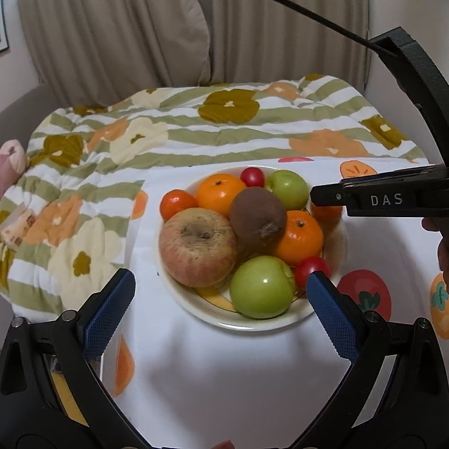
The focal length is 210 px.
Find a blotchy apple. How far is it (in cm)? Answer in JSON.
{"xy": [198, 247], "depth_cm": 16.2}
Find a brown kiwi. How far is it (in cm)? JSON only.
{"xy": [258, 217], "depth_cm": 16.5}
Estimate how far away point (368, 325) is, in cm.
6.1
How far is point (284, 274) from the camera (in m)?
0.16
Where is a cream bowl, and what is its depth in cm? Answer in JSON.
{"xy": [259, 323], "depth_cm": 15.1}
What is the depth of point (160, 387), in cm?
14.2
